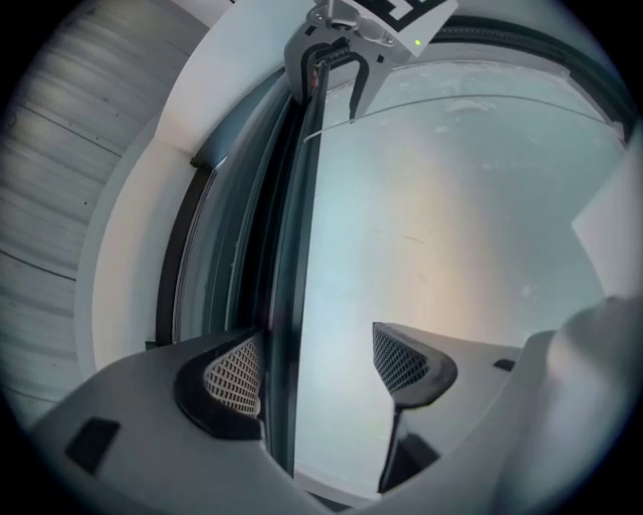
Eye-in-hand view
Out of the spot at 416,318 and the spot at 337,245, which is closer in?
The spot at 416,318.
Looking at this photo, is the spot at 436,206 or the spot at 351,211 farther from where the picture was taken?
The spot at 351,211.
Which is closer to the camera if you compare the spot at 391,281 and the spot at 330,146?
The spot at 391,281.
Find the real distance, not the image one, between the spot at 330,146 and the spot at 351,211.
About 0.136 m.
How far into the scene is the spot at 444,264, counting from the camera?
About 0.109 m.
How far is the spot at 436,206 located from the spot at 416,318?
About 0.105 m.
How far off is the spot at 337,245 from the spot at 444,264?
About 0.106 m.
